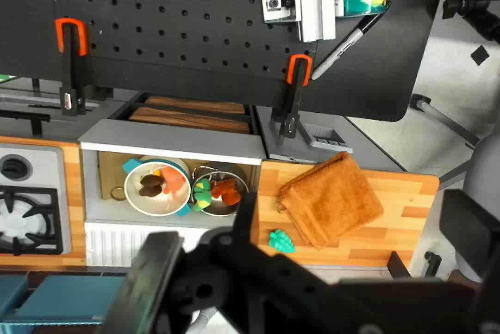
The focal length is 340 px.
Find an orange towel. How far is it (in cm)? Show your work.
Position in the image: (333, 199)
Endpoints: (294, 226), (366, 176)
Apparent span = √((366 − 294)² + (226 − 176)²) = 88 px
Actual span ≈ 17.8 cm
Distance from the camera = focal length × actual span ÷ apparent span = 340 × 17.8 ÷ 88 = 68.8 cm
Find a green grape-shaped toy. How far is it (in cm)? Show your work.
Position in the image: (281, 242)
Endpoints: (268, 241), (291, 241)
Apparent span = 291 − 268 = 23 px
Actual span ≈ 4.7 cm
Distance from the camera = focal length × actual span ÷ apparent span = 340 × 4.7 ÷ 23 = 69.5 cm
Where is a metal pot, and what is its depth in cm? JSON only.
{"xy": [219, 213], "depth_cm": 74.7}
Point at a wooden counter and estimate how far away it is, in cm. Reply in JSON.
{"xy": [402, 194], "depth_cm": 73.6}
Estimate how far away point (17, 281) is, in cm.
59.3
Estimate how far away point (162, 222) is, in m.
0.703
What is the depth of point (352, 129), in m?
0.987
